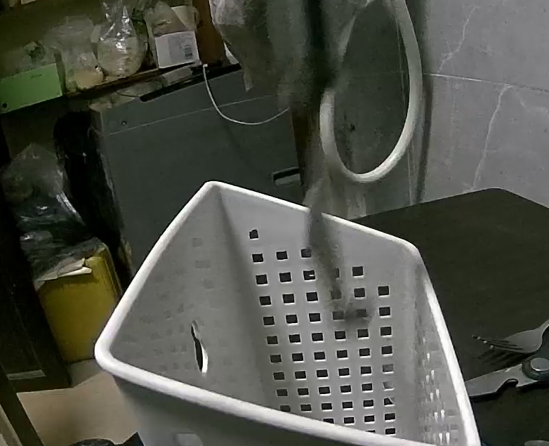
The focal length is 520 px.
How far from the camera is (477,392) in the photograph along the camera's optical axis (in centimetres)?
31.2

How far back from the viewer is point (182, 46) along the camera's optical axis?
6.159ft

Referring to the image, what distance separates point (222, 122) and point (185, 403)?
1.080 metres

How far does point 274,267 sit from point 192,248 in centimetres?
4.3

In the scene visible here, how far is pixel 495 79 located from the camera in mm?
631

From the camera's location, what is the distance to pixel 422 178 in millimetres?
877

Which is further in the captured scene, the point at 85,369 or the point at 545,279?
the point at 85,369

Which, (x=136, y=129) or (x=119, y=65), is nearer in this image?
(x=136, y=129)

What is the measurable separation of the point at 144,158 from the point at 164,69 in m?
0.878

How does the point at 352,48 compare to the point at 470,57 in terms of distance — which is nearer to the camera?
the point at 470,57

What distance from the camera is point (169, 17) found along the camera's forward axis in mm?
1865

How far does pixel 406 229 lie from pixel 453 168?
0.258 metres

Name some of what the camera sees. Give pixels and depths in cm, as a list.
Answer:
- fork (543, 326): 36.3 cm
- black table (508, 246): 50.4 cm
- open doorway (66, 21): 179.2 cm
- white perforated utensil basket (305, 372): 21.0 cm

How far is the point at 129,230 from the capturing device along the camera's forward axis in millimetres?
1201

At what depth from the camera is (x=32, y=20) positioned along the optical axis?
174.5 cm

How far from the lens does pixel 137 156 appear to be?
1.137m

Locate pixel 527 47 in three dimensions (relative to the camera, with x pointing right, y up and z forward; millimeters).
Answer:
(296, 220, 554)

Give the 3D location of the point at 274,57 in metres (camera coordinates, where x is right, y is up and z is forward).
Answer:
(-0.003, 0.225, 0.690)
